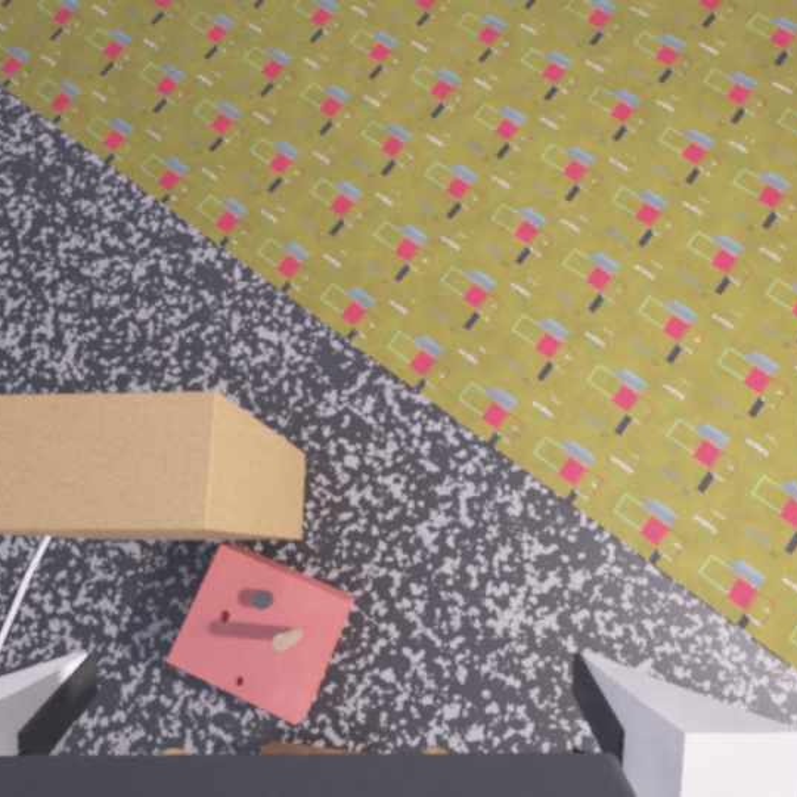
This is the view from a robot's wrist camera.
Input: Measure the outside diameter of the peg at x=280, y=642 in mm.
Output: about 10 mm
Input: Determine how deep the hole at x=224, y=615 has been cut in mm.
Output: about 8 mm
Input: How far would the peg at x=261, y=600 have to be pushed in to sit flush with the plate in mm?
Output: about 10 mm
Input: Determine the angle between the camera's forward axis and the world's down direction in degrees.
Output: about 15 degrees
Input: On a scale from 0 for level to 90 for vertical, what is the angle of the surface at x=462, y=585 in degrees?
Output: about 0 degrees
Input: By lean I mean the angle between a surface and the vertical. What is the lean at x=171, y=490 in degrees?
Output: about 90 degrees
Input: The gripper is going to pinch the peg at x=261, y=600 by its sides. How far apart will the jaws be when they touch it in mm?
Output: about 13 mm
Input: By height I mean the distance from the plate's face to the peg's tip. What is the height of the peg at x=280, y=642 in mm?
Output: about 40 mm
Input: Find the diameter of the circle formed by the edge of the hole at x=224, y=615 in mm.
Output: about 8 mm
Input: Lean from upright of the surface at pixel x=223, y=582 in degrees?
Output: about 90 degrees
